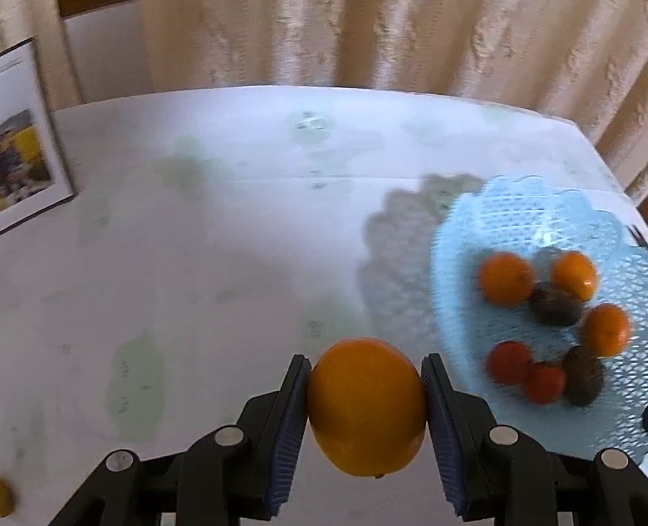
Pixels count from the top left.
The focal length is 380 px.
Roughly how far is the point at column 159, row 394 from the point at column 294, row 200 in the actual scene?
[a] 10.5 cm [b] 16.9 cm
[b]

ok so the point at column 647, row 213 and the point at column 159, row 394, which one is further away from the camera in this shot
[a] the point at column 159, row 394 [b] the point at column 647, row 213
[b]

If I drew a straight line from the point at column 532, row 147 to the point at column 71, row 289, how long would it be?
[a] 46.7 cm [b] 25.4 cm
[a]

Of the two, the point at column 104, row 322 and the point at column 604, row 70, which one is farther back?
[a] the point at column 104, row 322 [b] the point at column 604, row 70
[b]

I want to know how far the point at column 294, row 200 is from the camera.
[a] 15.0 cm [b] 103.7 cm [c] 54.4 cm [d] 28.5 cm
[d]

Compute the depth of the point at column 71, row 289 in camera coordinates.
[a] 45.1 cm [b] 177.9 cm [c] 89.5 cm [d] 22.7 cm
[d]

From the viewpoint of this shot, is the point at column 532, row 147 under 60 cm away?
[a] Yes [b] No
[a]

